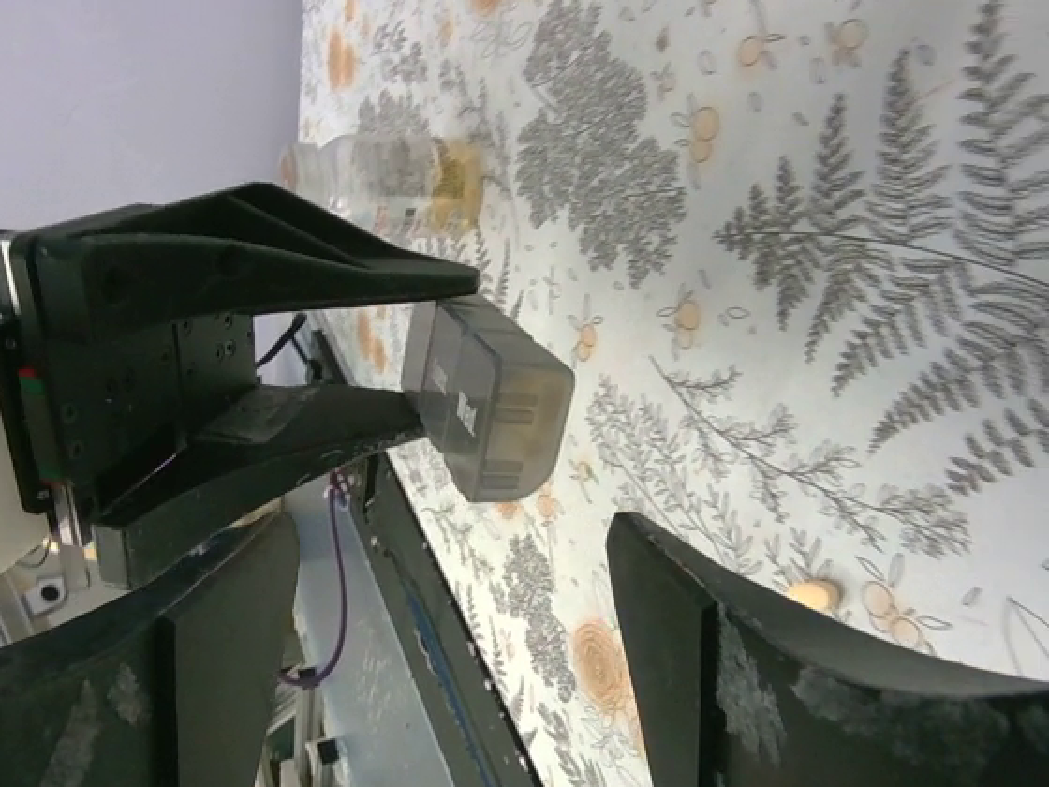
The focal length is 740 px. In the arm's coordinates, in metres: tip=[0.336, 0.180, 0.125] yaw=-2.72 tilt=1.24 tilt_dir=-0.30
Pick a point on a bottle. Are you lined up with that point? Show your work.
Bottle: pixel (405, 186)
Going straight down, the gripper lands at: (848, 469)
Offset right in the picture ~ -0.220 m
Offset up in the picture ~ 0.098 m
Picture right, in the arm's axes = (cos(yaw), sin(yaw)) = (cos(-2.72), sin(-2.72)) = (-0.912, -0.409)
Picture up, in the arm's axes = (-sin(yaw), cos(yaw)) = (0.409, -0.912)
Move = offset right * picture right + offset up * picture up = -0.220 * (-0.912, -0.409) + 0.098 * (0.409, -0.912) = (0.241, 0.001) m
Goal = tip + move = (0.336, 0.180) + (0.241, 0.001) = (0.577, 0.181) m
Length of the move = sqrt(0.241**2 + 0.001**2) = 0.241 m
Lined up (within 0.02 m)? 0.241 >= 0.02, so no
